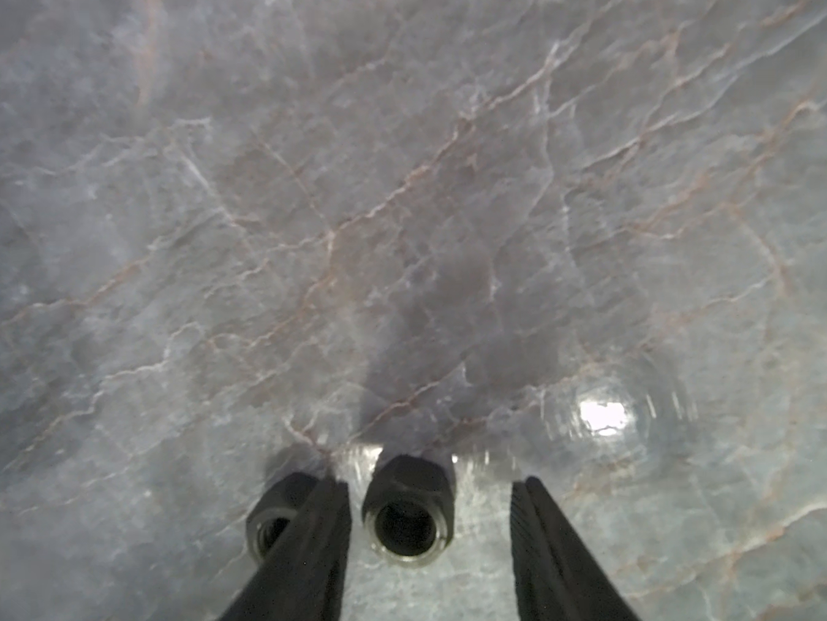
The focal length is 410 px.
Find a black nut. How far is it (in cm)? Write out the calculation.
Pixel: (408, 508)
Opposite edges: (364, 499), (453, 521)
Apparent size = √((453 − 364)² + (521 − 499)²) = 92 px
True size ≈ 2.2 cm
Depth = focal length × true size ÷ apparent size = 410 × 2.2 ÷ 92 = 9.8 cm
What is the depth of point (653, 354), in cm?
9.4
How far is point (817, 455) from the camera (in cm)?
9.5
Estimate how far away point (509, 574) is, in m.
0.109
